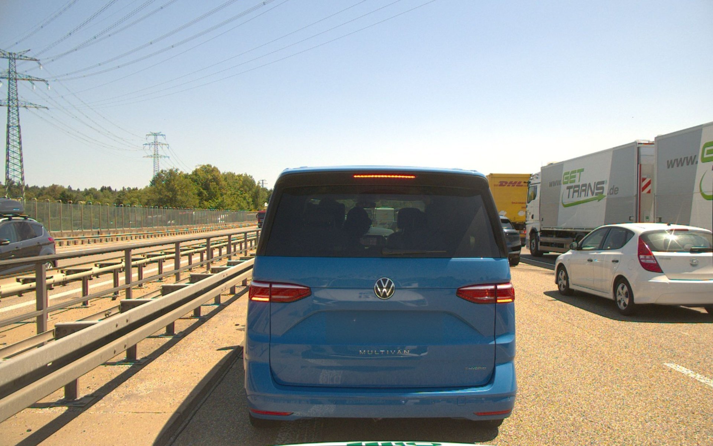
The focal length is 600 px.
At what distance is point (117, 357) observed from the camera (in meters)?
4.56

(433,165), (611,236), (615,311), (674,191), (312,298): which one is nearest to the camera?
(312,298)

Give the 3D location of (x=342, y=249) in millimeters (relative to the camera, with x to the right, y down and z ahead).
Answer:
(-127, 185, 3811)

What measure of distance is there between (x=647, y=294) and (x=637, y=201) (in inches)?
320

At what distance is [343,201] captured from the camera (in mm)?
3883

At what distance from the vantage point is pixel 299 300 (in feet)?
12.4

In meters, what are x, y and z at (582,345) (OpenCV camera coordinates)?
(2.73, 1.49, 7.43)

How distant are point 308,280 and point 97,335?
1.69 m

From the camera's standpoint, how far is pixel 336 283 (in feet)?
12.2

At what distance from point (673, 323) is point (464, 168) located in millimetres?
6657

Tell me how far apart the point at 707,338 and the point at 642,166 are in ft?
32.1

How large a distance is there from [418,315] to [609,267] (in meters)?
7.86

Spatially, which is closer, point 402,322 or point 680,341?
point 402,322

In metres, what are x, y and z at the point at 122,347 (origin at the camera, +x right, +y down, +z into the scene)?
(-1.83, 0.93, 4.57)

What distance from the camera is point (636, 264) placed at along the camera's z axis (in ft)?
32.0

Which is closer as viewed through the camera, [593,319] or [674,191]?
[593,319]

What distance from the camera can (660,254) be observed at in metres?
9.51

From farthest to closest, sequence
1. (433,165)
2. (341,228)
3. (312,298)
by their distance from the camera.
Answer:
(433,165)
(341,228)
(312,298)

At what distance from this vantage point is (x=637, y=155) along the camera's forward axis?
54.9 feet

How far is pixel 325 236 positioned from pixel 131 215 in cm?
6689

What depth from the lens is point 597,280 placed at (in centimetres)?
1111

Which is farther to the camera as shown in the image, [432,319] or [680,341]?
[680,341]

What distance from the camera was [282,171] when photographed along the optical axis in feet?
12.7
